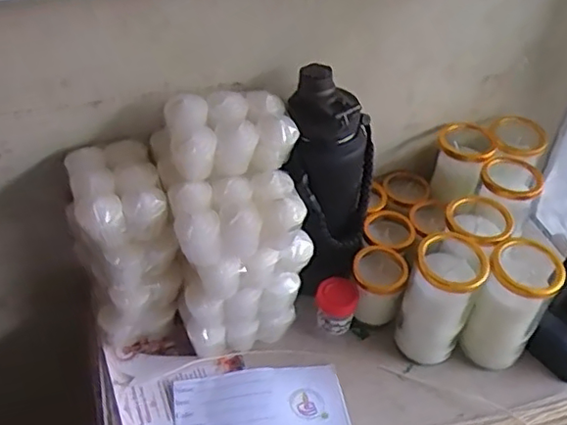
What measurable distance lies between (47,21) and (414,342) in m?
0.467

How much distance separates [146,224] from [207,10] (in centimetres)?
19.9

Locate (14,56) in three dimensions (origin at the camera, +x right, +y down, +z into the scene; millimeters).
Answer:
(-226, -131, 512)

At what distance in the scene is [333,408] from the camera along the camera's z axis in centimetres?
61.5

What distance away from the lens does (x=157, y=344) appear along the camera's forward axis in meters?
0.663

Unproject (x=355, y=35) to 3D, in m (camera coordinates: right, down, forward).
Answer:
(0.075, -0.183, 0.620)

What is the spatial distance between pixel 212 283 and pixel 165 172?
11.3 centimetres

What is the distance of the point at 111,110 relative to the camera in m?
0.600

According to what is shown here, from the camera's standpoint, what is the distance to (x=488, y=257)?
60.6 cm

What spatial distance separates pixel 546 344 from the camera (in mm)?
656

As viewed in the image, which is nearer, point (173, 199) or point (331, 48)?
point (173, 199)

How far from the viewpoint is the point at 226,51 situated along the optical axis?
58.9cm

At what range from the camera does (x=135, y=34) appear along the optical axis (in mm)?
538

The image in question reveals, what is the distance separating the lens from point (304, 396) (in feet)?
2.034

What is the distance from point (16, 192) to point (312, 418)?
0.376 meters

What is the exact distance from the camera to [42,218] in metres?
0.652

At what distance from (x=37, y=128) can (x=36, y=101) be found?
1.24 inches

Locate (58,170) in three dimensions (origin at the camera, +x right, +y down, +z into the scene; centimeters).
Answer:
(-22.9, -4.2, 62.0)

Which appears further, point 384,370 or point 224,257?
point 384,370

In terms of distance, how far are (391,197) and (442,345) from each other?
212mm

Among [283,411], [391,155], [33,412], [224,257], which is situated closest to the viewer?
[224,257]

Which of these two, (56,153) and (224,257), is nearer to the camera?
(224,257)

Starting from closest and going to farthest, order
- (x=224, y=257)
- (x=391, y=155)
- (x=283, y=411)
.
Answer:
(x=224, y=257) < (x=283, y=411) < (x=391, y=155)
